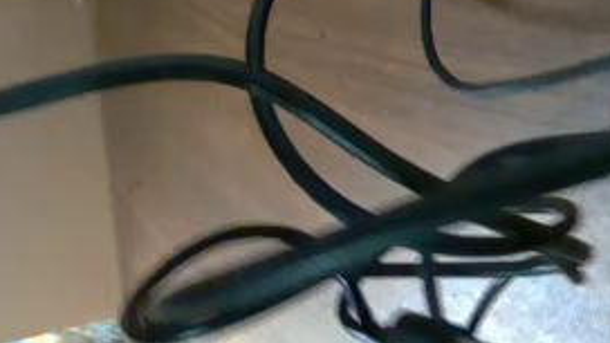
1. depth of the spot at pixel <25, 41>
30.0 in
2. Determine whether the spot at pixel <485, 283> or the spot at pixel <218, 12> is closer to the camera.
the spot at pixel <485, 283>
3. From this vantage point, how far off is the spot at pixel <525, 23>?
9.9 in
